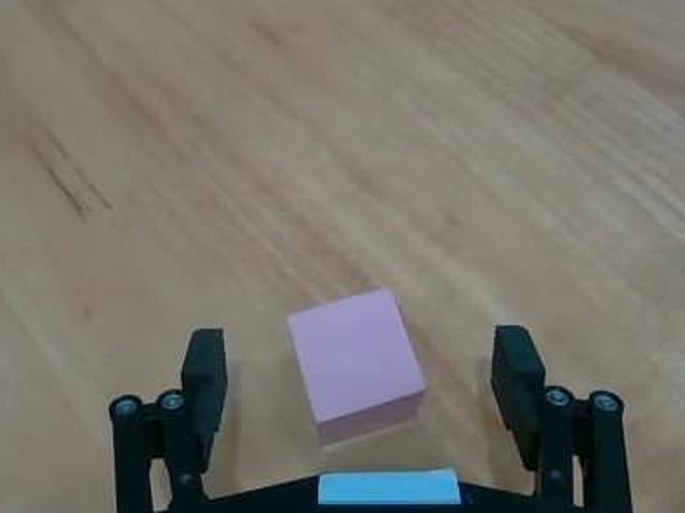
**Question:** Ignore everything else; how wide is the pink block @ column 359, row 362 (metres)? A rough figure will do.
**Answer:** 0.03

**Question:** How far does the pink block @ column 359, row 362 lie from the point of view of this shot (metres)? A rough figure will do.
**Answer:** 0.18

